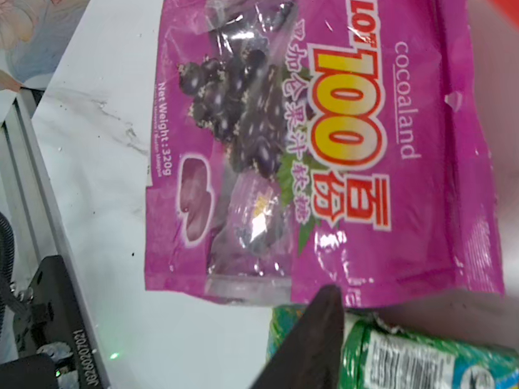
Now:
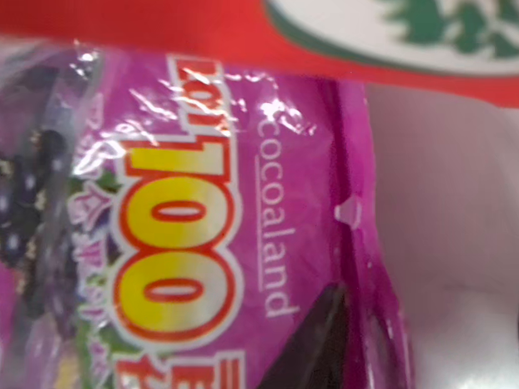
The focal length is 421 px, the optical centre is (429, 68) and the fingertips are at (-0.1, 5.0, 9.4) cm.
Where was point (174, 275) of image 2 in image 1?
[346, 129]
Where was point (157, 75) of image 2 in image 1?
[339, 9]
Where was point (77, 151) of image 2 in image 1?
[285, 56]
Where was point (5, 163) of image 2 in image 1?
[222, 72]
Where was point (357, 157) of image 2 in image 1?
[458, 70]
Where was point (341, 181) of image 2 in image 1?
[446, 85]
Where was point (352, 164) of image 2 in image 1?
[454, 74]
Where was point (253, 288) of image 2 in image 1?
[393, 141]
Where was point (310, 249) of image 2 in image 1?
[427, 122]
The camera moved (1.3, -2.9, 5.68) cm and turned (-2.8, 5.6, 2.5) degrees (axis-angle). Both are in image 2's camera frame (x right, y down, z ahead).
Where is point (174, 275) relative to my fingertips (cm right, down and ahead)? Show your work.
Same point in image 1: (346, 129)
Lens distortion: small
Corrected for the turn = (346, 129) rotated by (2.8, -5.6, -2.5) degrees = (305, 114)
Shift in y = 114 - 275 = -161 px
Pixels from centre = 114 - 68 = 46 px
Depth = (focal length × move down - pixels from centre × move ahead) / shift = (421 × (-2.9) - 46 × 5.68) / (-161) = (-1220.9 - 261.28) / (-161) = -1482.18 / (-161) = 9.2 cm
Right of the camera ≈ -5.6 cm
Down from the camera ≈ 4.2 cm
From the fingertips = (right, down, depth) - fingertips = (-5.6, 4.2, 9.2) - (-0.1, 5.0, 9.4) = (-5.5, -0.8, -0.2) cm
Is that point where the fingertips would close? no
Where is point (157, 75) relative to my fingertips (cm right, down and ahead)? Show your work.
Same point in image 1: (339, 9)
Lens distortion: small
Corrected for the turn = (339, 9) rotated by (2.8, -5.6, -2.5) degrees = (291, -9)
Shift in x = 291 - 157 = 134 px
Pixels from centre = 291 - 429 = -138 px
Depth = (focal length × move right - pixels from centre × move ahead) / shift = (421 × 1.3 - (-138) × 5.68) / 134 = (547.3 - (-783.84)) / 134 = 1331.14 / 134 = 9.9 cm
Right of the camera = (x - centre x) × depth / focal length = (157 - 429) × 9.9 / 421 = -6.4 cm
Down from the camera = (y - centre y) × depth / focal length = (75 - 68) × 9.9 / 421 = 0.2 cm
From the fingertips = (right, down, depth) - fingertips = (-6.4, 0.2, 9.9) - (-0.1, 5.0, 9.4) = (-6.3, -4.8, 0.5) cm
Is that point where the fingertips would close? no
